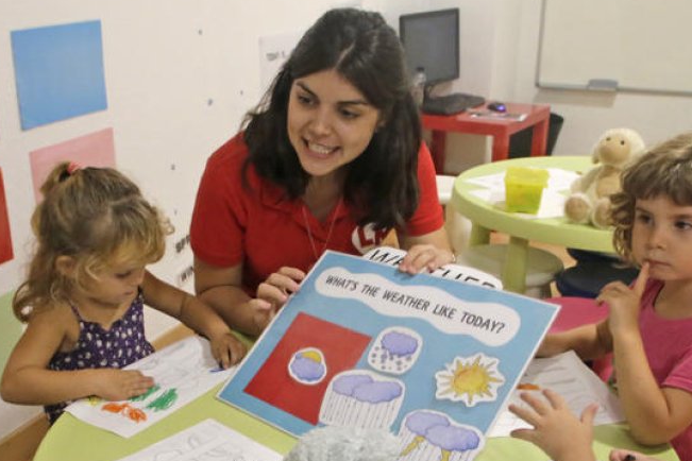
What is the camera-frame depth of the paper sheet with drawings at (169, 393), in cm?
128.2
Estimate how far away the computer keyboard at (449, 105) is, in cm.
444.1
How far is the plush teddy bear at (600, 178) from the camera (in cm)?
233.8
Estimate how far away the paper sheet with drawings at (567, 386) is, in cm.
124.5
